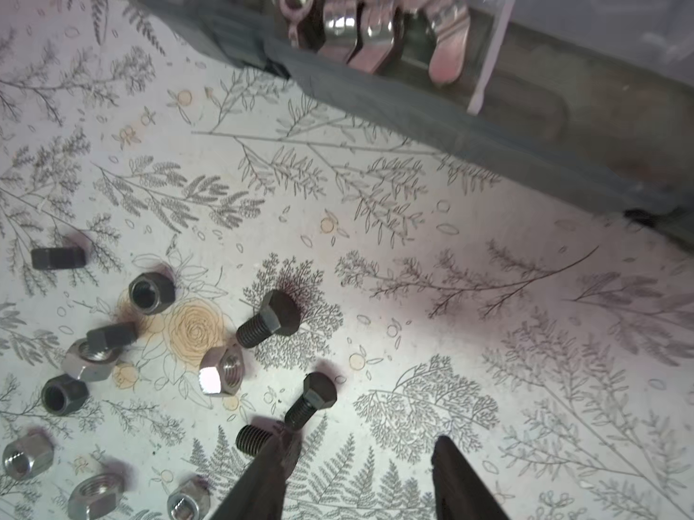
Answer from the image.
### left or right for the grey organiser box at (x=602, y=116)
For alignment with the grey organiser box at (x=602, y=116), the direction of travel is right.

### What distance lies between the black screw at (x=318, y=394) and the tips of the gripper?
The gap from the gripper tips to the black screw at (x=318, y=394) is around 0.073 meters.

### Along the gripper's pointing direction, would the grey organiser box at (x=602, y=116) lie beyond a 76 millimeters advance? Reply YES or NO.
YES

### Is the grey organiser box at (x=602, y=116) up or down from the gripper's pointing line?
In the gripper's own frame, the vertical direction toward the grey organiser box at (x=602, y=116) is up.

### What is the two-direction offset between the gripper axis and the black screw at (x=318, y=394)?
In gripper coordinates, pointing the fingers straight at the black screw at (x=318, y=394) calls for a shift of 0.019 meters left and 0.037 meters down.

